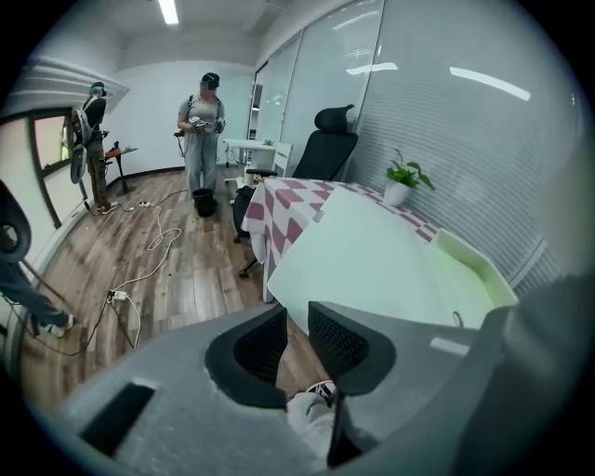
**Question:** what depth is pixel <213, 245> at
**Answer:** About 115.4 cm

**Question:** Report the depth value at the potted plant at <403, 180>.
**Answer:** About 46.3 cm

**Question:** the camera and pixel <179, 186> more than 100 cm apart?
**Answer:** Yep

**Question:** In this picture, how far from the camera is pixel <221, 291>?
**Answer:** About 85.5 cm

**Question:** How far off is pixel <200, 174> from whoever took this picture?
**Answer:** About 136.4 cm

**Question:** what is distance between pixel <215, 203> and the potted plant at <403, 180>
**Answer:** About 185.3 cm

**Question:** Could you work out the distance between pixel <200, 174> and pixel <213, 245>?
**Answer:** About 91.2 cm

